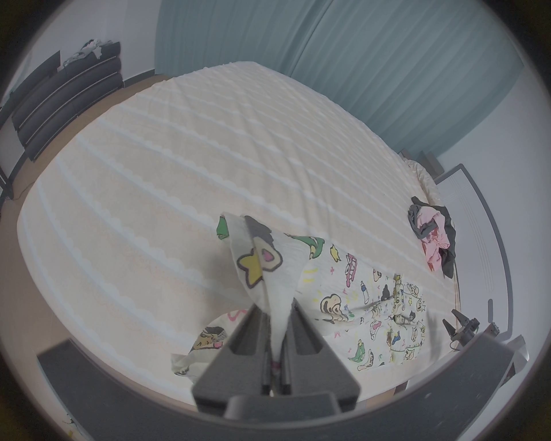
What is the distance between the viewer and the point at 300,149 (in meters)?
0.381

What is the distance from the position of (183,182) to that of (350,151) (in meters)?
0.582

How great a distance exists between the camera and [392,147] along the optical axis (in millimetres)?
1192

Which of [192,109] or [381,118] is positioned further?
[381,118]

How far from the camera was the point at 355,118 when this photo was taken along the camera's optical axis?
0.872 m

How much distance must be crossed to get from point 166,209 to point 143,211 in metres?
0.038

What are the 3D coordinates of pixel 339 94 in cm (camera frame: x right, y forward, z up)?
(55.5, 98.0, 109.0)

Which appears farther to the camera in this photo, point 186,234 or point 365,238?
point 365,238

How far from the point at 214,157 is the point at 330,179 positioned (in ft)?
0.931

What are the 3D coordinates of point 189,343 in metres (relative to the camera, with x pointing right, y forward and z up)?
(-0.103, 0.133, -0.149)

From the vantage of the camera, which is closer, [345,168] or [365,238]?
[365,238]

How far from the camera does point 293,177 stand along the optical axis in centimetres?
31.8

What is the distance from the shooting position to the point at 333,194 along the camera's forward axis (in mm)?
350

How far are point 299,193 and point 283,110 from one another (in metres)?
0.373

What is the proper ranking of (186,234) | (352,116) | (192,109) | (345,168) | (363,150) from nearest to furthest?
1. (186,234)
2. (192,109)
3. (345,168)
4. (363,150)
5. (352,116)

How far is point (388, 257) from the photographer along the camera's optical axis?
1.105ft

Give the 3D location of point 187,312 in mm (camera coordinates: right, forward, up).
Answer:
(-108, 150, -114)

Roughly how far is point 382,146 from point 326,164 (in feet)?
2.575

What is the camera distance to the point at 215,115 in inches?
12.73

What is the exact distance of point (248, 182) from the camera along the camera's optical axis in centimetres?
26.8

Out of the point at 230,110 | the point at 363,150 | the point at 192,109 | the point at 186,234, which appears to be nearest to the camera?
the point at 186,234

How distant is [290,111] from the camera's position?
1.578 feet

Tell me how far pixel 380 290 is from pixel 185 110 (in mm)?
634
